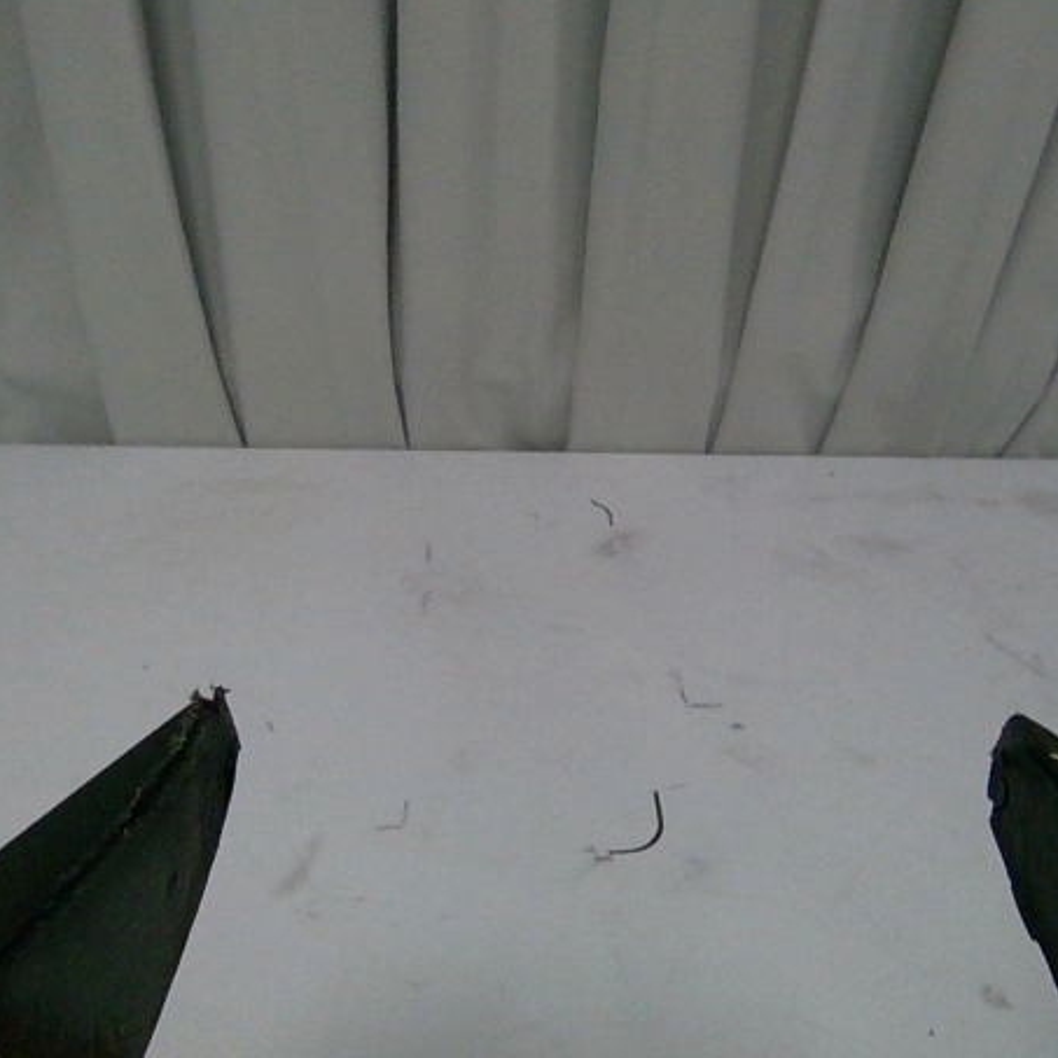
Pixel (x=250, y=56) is two hundred seventy-four millimetres above the table.
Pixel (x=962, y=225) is one hundred eighty-seven millimetres above the table.
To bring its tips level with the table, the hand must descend two hundred sixty millimetres.
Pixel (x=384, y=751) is zero millimetres above the table.
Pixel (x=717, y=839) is zero millimetres above the table.
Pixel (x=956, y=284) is one hundred forty-eight millimetres above the table.
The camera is three hundred thirty-one millimetres above the table.
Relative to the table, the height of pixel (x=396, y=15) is two hundred ninety-six millimetres.
